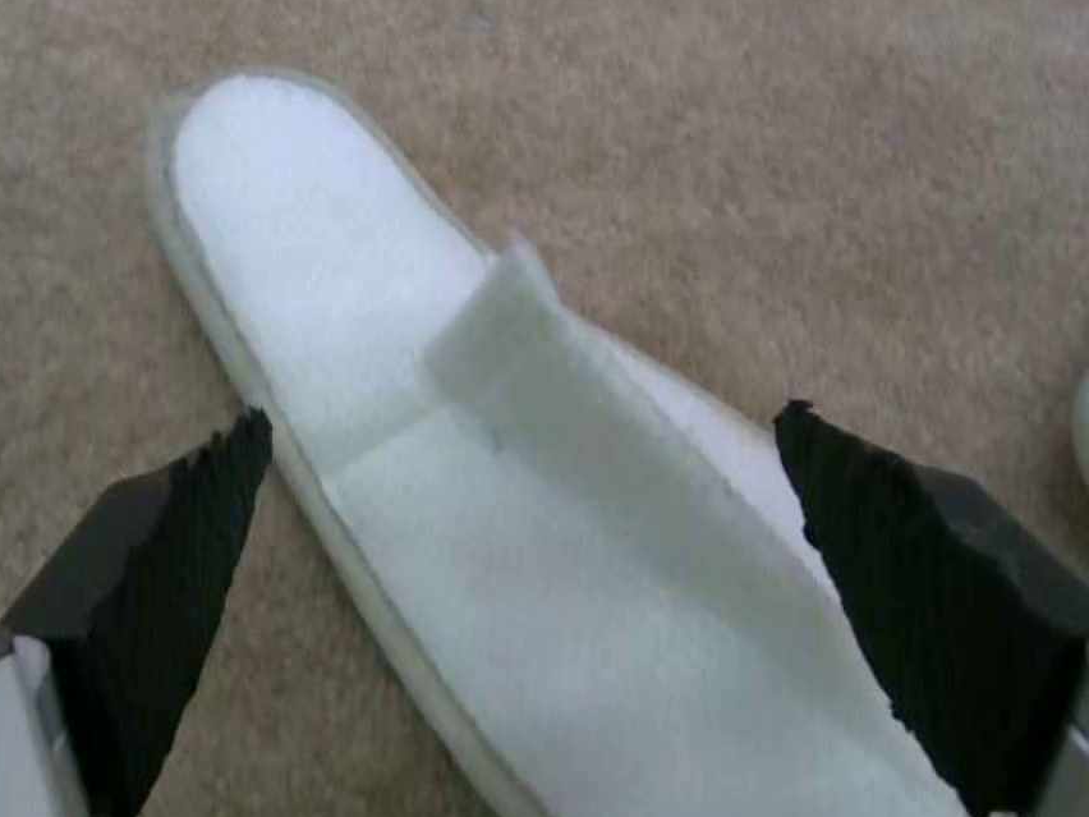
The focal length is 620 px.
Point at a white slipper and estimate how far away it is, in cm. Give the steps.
Pixel: (563, 537)
Opposite edges: (351, 593), (707, 395)
Span in the image = √((707 - 351)² + (593 - 395)²) = 407 px
True span ≈ 11.9 cm
Distance from the camera = focal length · true span / span in the image = 620 · 11.9 / 407 = 18.1 cm
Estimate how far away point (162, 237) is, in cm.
20.9
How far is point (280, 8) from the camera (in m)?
0.295
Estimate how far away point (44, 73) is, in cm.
24.8
